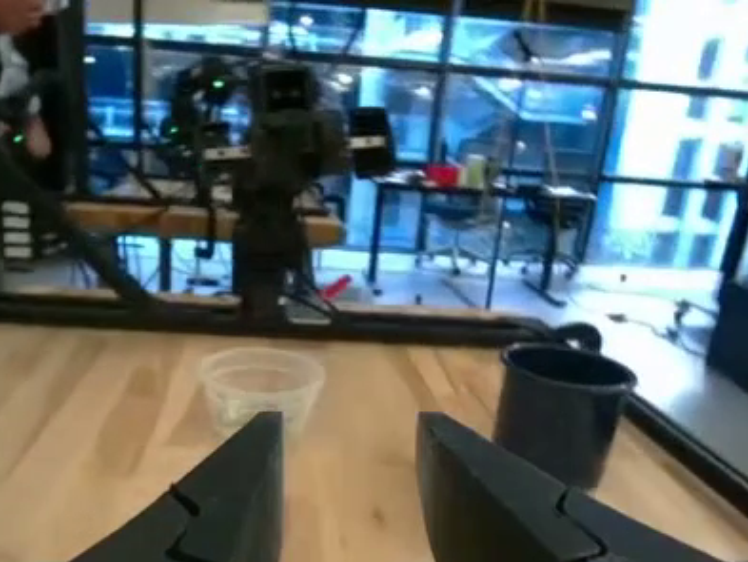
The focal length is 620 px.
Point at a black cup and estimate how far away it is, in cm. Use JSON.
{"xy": [568, 387], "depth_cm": 43.9}
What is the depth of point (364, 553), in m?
0.38
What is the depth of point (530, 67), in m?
4.07
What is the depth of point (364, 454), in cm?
50.4
